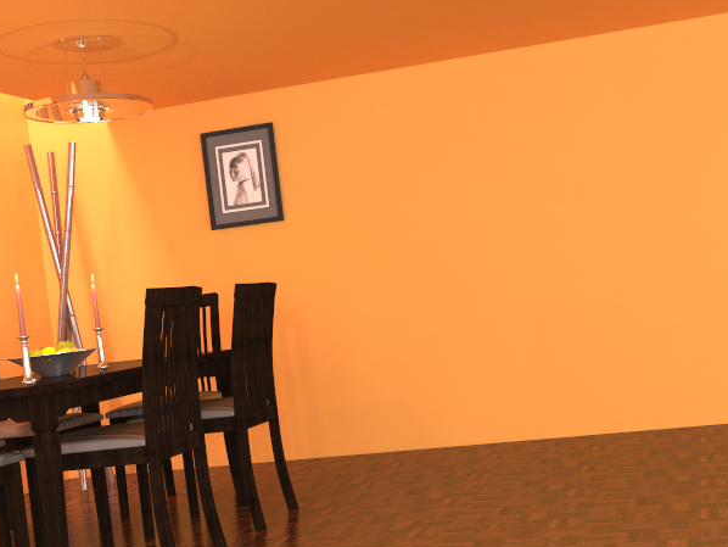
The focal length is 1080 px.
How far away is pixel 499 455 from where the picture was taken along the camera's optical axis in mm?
4406

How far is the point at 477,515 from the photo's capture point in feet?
10.8

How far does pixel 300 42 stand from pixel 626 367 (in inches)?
75.7

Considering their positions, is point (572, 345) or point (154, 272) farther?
point (154, 272)

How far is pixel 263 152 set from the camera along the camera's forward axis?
16.6 feet

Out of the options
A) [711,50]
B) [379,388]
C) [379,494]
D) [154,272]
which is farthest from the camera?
[154,272]

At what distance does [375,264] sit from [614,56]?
1.39 m

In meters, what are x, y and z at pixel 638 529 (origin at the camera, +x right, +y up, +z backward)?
(0.74, -0.69, -2.85)

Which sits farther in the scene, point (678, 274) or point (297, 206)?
point (297, 206)

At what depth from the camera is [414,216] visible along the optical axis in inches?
191

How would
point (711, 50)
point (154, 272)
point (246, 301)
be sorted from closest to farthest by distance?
point (246, 301)
point (711, 50)
point (154, 272)

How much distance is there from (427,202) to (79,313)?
1.82m

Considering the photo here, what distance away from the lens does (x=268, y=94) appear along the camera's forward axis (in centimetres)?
506

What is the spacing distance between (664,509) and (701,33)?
2.28 m

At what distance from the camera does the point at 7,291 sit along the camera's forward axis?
513 centimetres

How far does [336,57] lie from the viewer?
454cm

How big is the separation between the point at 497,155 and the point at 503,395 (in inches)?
41.7

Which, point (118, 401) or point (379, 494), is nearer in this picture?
point (379, 494)

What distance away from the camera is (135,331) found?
17.3ft

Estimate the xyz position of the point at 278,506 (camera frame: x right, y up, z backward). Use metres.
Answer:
(-0.31, -0.84, -3.90)

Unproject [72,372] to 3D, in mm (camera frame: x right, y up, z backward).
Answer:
(-958, -326, -3645)

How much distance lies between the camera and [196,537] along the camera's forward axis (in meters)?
3.53

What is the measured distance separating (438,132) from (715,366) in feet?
5.17
